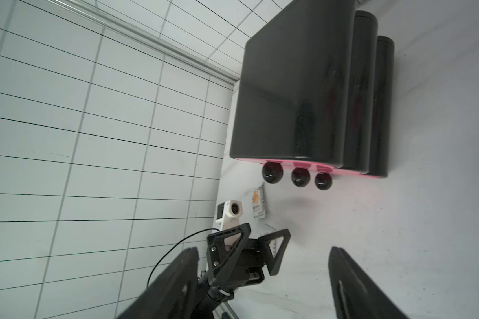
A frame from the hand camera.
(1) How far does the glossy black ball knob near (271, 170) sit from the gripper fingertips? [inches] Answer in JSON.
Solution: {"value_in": 7.1}
